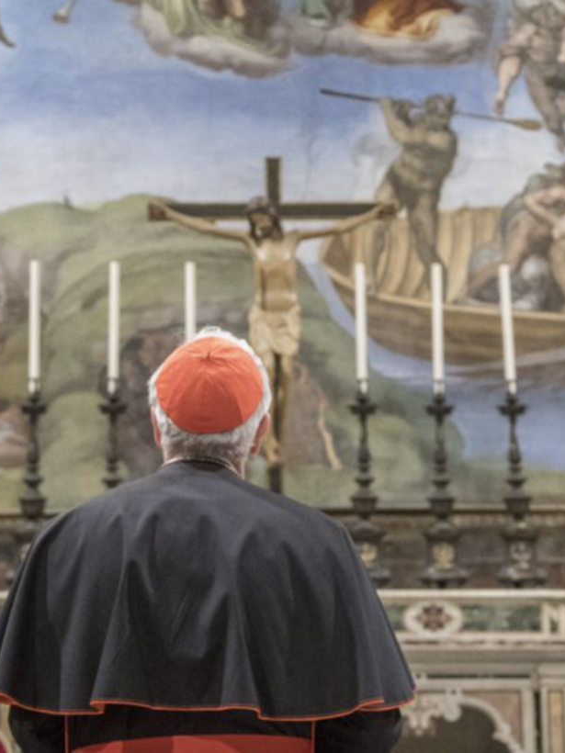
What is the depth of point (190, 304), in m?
7.465
